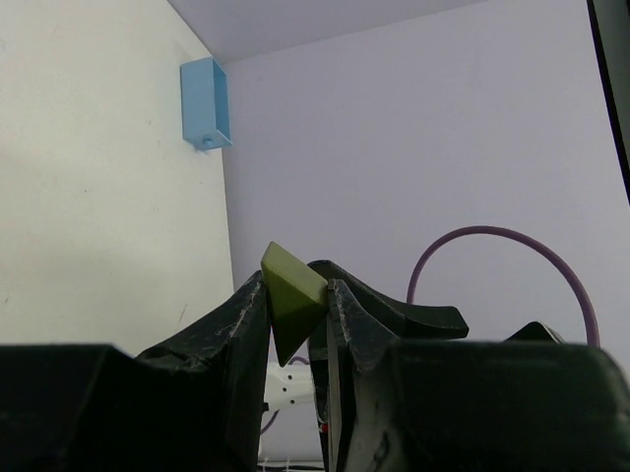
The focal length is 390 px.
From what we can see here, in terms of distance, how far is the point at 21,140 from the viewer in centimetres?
41.0

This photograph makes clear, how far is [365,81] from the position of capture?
3.031 feet

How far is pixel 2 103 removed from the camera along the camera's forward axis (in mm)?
395

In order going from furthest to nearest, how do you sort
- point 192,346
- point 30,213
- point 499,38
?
1. point 499,38
2. point 30,213
3. point 192,346

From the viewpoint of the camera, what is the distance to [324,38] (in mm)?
955

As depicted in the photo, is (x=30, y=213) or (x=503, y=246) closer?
(x=30, y=213)

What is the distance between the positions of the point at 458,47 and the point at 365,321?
3.178 feet

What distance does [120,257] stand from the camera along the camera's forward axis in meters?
0.538

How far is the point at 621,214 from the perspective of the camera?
2.578 ft

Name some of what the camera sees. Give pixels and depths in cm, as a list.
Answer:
- small olive-green wedge-shaped wood block [291, 293]: 13.1 cm
- tray [205, 102]: 75.9 cm

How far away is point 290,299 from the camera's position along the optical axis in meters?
0.131

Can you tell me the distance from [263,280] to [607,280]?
0.897m

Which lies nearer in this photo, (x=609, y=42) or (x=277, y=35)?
(x=277, y=35)

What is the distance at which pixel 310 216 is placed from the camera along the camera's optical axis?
921mm

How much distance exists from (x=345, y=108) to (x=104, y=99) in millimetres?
544

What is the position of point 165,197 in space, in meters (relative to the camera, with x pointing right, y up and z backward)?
(-0.260, 0.074, -0.672)

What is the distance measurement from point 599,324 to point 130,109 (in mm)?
963

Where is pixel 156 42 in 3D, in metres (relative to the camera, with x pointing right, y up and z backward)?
(-0.293, 0.363, -0.705)
